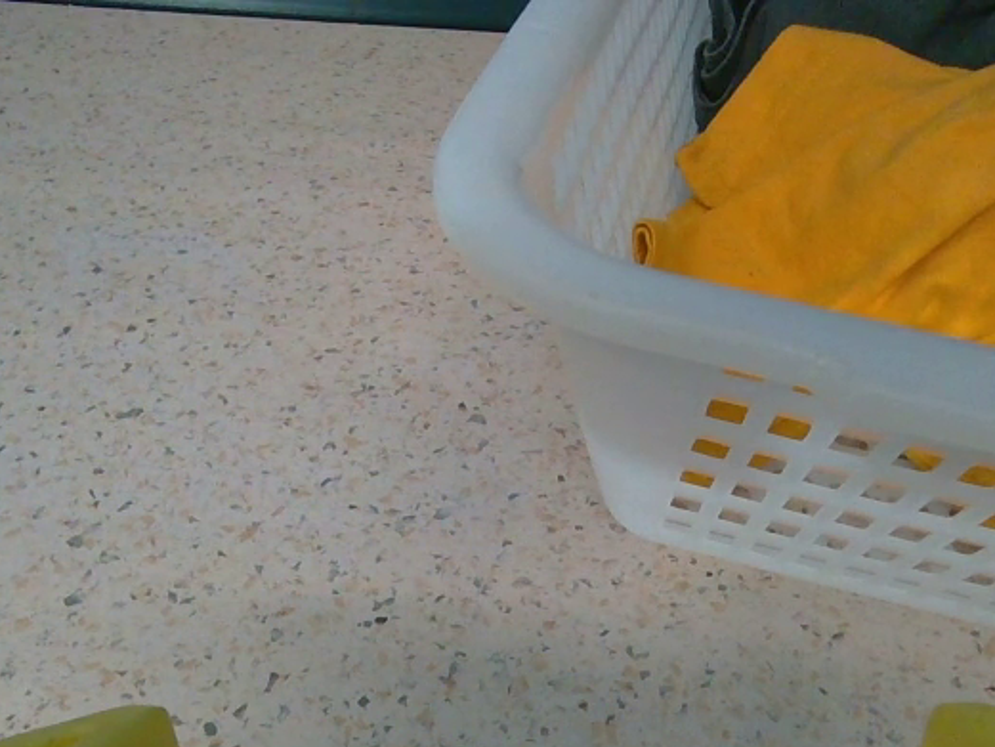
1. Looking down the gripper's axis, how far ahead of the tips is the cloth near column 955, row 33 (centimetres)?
20.8 cm
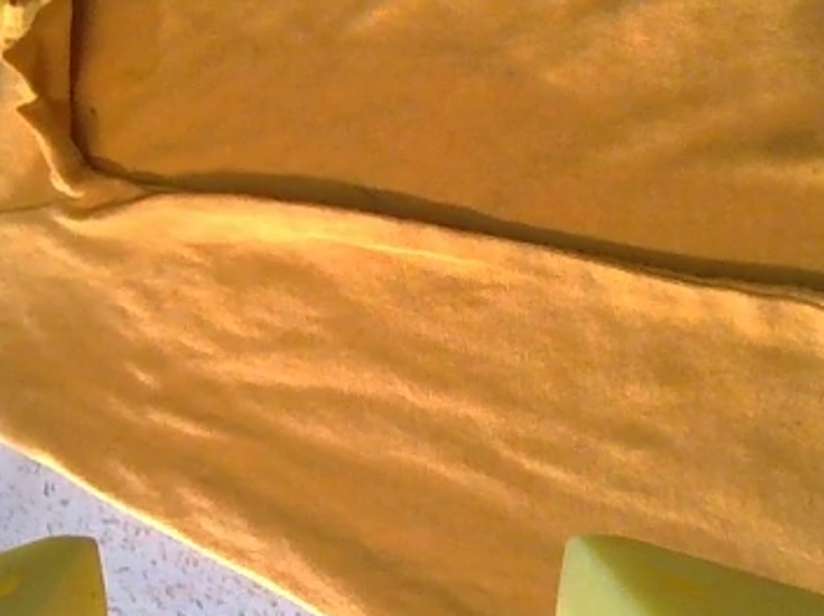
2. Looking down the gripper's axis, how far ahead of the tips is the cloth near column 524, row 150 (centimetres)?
13.2 cm
